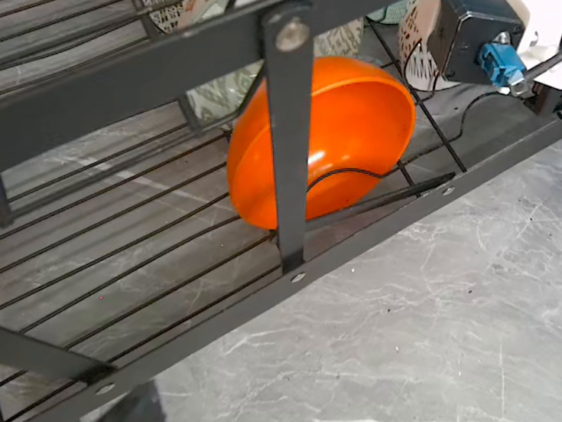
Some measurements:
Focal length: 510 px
Next, the distance between the point at <277, 382> and the point at <186, 186>. In centimetres, please. Use a full sentence.
In the real scene, the point at <277, 382> and the point at <186, 186> are separated by 12.8 centimetres, point to point.

How long would a straight line from the point at <188, 198> to the point at <45, 100> be? In centimetres, please. Use a full sentence.
Going straight from the point at <188, 198> to the point at <45, 100> covers 24.6 centimetres.

What's the distance from my viewpoint to the point at <277, 382>? In centimetres, please. Use a full sentence.
In camera coordinates, the point at <277, 382> has a depth of 32.9 centimetres.

